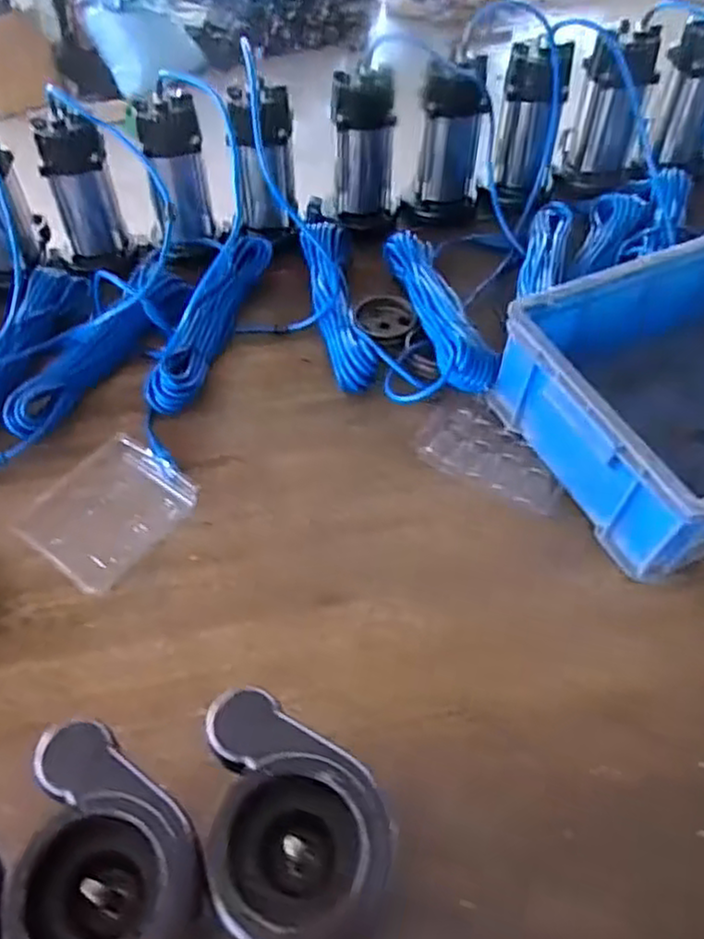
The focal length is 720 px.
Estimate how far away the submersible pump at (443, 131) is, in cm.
112.4
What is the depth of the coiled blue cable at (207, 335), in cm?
100.7
